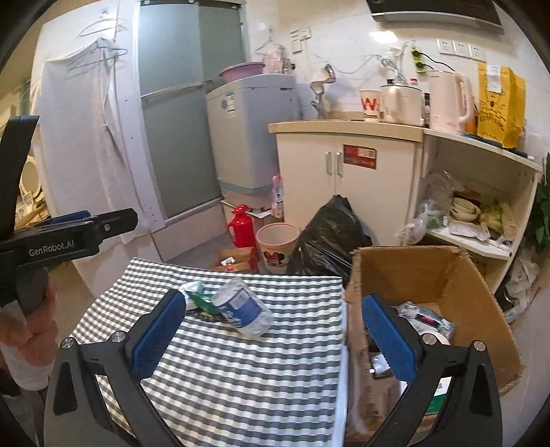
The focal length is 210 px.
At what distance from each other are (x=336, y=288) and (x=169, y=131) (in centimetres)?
134.5

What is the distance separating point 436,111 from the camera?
1.639 feet

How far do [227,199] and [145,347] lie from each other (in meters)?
1.460

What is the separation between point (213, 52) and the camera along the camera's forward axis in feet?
3.653

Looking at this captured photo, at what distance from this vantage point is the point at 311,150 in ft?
2.912

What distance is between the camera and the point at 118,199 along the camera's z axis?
0.992 meters

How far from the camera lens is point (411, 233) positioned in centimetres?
65.4

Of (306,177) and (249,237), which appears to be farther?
(249,237)

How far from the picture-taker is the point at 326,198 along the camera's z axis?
94.5cm

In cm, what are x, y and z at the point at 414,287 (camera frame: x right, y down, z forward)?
(27.2, 10.9, 33.9)

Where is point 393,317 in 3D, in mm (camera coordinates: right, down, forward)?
(55, 40, 82)

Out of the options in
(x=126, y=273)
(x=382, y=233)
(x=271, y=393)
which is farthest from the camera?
(x=382, y=233)

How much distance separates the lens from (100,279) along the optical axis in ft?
3.457

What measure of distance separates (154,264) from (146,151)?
963 millimetres

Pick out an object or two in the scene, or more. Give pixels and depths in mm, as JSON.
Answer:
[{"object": "cardboard box", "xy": [423, 275], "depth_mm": 323}, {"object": "green packet", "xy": [203, 301], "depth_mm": 345}, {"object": "blue label", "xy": [242, 309], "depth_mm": 292}]

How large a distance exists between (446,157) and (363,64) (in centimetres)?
65.3

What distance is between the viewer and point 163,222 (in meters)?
1.324

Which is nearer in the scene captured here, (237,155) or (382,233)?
(382,233)
